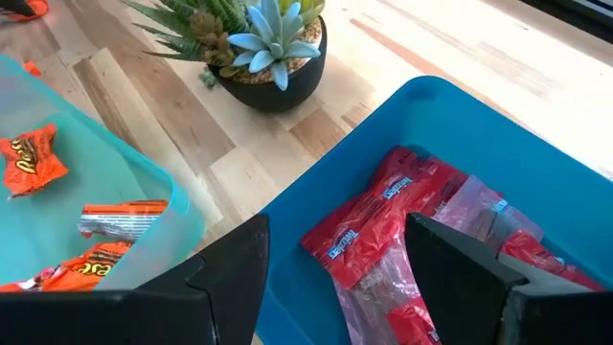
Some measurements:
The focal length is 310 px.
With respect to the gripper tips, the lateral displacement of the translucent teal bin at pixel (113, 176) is 19.2 centimeters left.
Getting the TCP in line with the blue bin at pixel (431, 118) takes 7.5 centimeters right and 1.4 centimeters up.
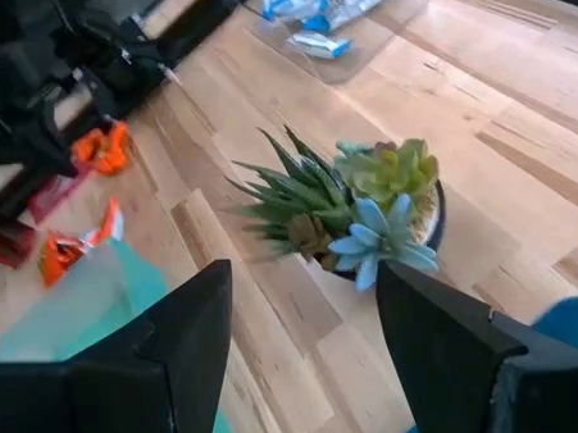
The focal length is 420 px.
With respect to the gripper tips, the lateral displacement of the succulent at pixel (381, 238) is 5.3 centimeters right.
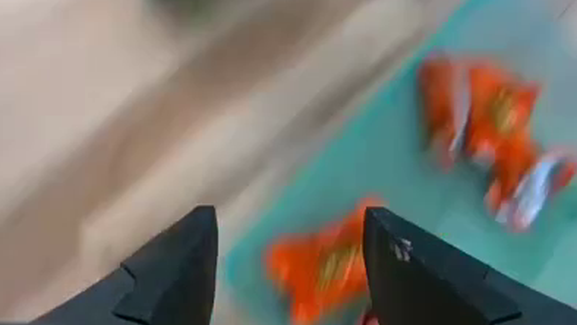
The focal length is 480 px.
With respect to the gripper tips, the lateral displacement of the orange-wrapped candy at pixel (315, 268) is 2.6 centimeters right.
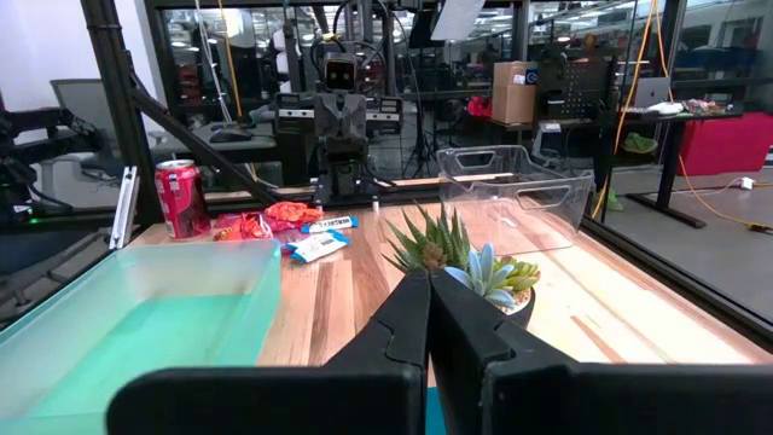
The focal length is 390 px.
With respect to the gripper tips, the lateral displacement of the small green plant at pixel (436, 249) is 2.5 centimeters right.
